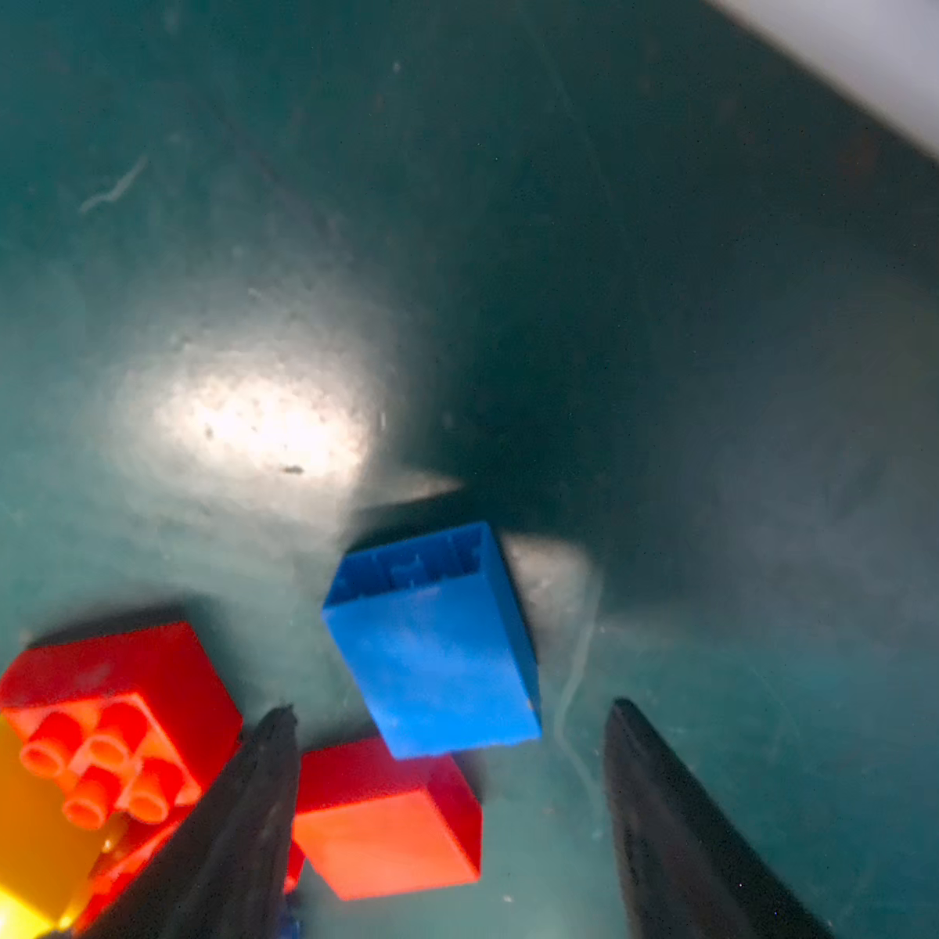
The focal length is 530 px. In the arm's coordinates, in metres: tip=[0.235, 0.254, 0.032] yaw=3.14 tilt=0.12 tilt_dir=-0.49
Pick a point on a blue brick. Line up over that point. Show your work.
Blue brick: at (433, 643)
Spot straight below the gripper: (440, 719)
Gap right in the image ≈ -0.001 m
Gap up in the image ≈ 0.017 m
Image right, in the arm's axes = (cos(yaw), sin(yaw)) = (cos(3.14), sin(3.14)) = (-1.000, 0.002)
Image up, in the arm's axes = (-sin(yaw), cos(yaw)) = (-0.002, -1.000)
Move = gap right × image right + gap up × image up = -0.001 × (-1.000, 0.002) + 0.017 × (-0.002, -1.000) = (0.001, -0.017) m
New position = tip + move = (0.235, 0.254) + (0.001, -0.017) = (0.236, 0.237) m
Distance to move = √(0.001² + (-0.017)²) = 0.017 m
Lined up before the move (within 0.02 m)? 0.017 < 0.02, so yes
